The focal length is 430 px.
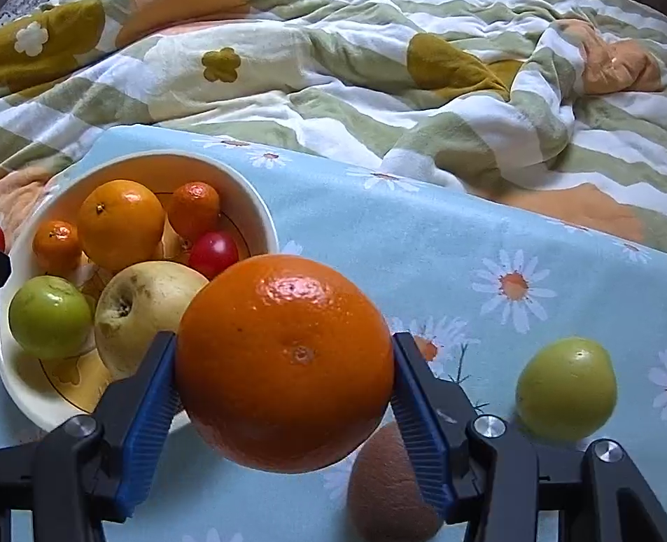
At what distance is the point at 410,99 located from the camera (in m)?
0.599

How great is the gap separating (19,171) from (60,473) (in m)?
0.753

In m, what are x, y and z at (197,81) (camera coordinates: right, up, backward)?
(-0.215, 0.303, -0.618)

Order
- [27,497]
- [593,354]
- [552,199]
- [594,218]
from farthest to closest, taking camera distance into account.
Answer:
1. [552,199]
2. [594,218]
3. [593,354]
4. [27,497]

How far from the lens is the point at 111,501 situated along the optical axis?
0.060 meters

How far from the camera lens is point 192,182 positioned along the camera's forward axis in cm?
28.0

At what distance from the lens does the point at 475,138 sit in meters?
0.458

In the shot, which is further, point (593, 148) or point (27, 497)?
point (593, 148)

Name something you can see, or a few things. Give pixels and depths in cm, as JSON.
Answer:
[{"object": "bowl", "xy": [22, 386], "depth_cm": 20.4}, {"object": "kiwi", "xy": [389, 498], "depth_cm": 17.2}, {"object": "daisy tablecloth", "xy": [595, 267], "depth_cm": 25.6}, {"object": "green apple", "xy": [567, 390], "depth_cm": 17.9}]

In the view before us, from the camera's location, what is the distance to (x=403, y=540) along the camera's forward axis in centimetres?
16.8

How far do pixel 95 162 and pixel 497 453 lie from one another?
0.373m

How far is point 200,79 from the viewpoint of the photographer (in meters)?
0.618

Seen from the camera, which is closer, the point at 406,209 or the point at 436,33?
the point at 406,209

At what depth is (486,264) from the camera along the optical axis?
0.263 meters

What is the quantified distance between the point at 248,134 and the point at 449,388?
0.493 meters

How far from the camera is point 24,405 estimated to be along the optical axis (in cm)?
19.3

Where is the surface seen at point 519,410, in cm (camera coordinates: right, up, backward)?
(9.9, -7.4, -20.4)

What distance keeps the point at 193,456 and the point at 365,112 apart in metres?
0.507
